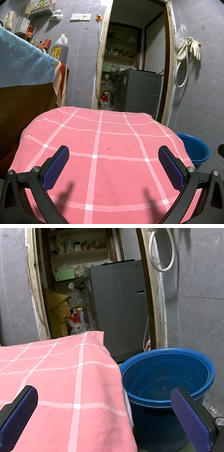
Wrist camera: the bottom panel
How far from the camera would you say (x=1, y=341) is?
0.783 meters

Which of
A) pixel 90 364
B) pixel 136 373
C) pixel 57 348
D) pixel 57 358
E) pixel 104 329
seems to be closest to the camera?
pixel 90 364

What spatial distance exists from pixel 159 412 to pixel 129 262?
1.200 m

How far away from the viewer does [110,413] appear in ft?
0.690

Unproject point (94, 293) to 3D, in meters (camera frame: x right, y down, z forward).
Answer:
(-0.129, -0.360, 1.184)

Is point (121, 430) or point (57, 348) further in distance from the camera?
point (57, 348)

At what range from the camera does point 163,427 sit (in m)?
0.328

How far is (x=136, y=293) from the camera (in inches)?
50.34

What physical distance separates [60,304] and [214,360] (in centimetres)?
156.5

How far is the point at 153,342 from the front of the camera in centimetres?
108.7

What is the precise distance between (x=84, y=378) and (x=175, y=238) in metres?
0.925

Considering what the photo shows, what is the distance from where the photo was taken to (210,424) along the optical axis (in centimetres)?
6.4

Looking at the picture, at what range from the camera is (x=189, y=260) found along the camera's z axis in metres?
0.705

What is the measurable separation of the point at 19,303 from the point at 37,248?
1.174 ft

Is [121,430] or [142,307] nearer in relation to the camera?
[121,430]

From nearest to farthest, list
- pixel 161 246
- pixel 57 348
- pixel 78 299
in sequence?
1. pixel 57 348
2. pixel 161 246
3. pixel 78 299

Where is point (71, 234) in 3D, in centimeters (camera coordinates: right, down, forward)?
(-53.8, -146.2, 179.6)

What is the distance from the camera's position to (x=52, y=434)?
15.9 cm

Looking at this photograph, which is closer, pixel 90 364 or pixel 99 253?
pixel 90 364

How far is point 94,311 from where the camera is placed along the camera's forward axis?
1306 mm

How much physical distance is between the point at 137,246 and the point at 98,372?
1.469 metres

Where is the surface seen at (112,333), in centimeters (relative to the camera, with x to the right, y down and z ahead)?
(0.0, -5.5, 130.1)

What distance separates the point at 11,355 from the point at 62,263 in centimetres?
181.9
